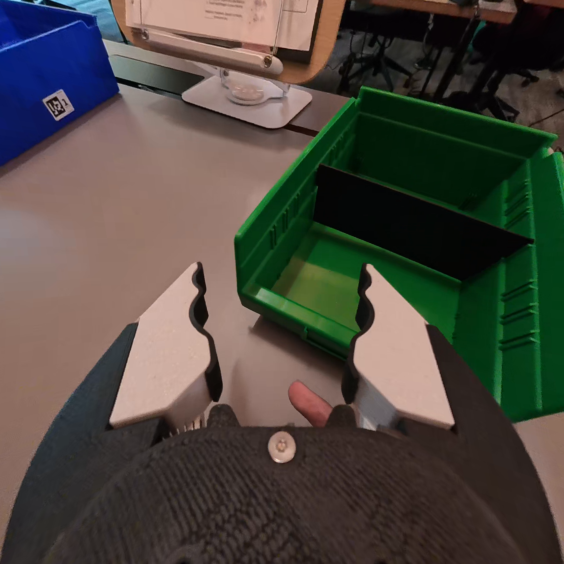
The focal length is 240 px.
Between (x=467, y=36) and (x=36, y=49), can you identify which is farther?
(x=467, y=36)

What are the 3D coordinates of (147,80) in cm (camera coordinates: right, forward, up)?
(-28.5, 50.1, 42.7)

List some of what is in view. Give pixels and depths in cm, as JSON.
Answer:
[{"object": "green bin", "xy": [515, 274], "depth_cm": 19.9}]

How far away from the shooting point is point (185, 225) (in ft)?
0.983

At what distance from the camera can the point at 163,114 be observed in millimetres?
434

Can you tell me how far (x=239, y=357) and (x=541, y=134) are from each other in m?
0.381

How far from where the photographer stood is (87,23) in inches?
15.35

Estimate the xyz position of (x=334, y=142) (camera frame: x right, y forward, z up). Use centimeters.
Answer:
(5.9, 26.3, 15.5)

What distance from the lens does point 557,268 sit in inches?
6.58

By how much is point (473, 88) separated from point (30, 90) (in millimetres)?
2080

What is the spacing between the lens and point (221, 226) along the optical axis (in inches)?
11.85

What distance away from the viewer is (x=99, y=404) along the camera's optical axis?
0.061 m

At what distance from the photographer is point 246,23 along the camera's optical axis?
0.309 metres

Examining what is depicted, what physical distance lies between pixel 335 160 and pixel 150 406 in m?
0.305

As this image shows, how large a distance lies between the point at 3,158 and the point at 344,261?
0.497 meters

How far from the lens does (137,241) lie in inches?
11.15

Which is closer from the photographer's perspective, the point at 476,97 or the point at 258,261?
the point at 258,261

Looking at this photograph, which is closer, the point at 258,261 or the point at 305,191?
the point at 258,261
